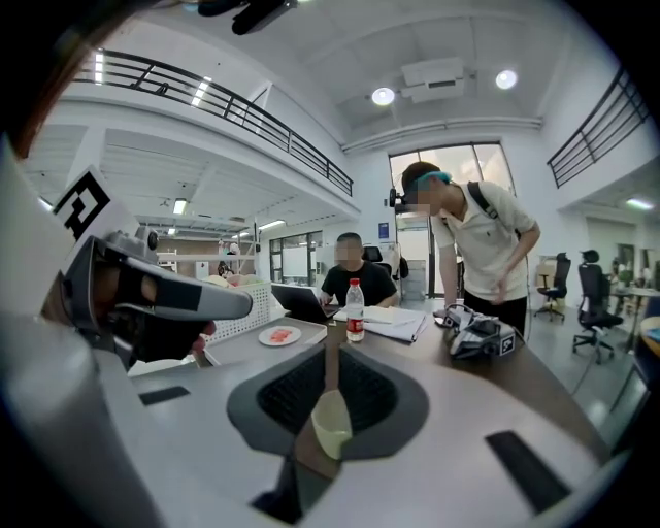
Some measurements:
Q: Calculate the distance from pixel (x=405, y=133) to pixel (x=382, y=150). Report lengths in m. Digits only.
A: 0.83
Q: Does pixel (x=281, y=239) appear closer to the camera than pixel (x=327, y=265) in this picture?
A: no
Q: What's the range from the camera to pixel (x=232, y=139)? Report lengths in m. Digits only.
A: 1.40
Q: Order pixel (x=227, y=245) and pixel (x=220, y=330) by distance to the camera: which is closest?
A: pixel (x=220, y=330)
Q: Which has more distance from the camera: pixel (x=382, y=150) or pixel (x=405, y=133)?
A: pixel (x=382, y=150)
Q: Based on this photo, what's the distance between pixel (x=227, y=245) and pixel (x=327, y=265)? Report lengths in m. Digits only.
A: 2.77
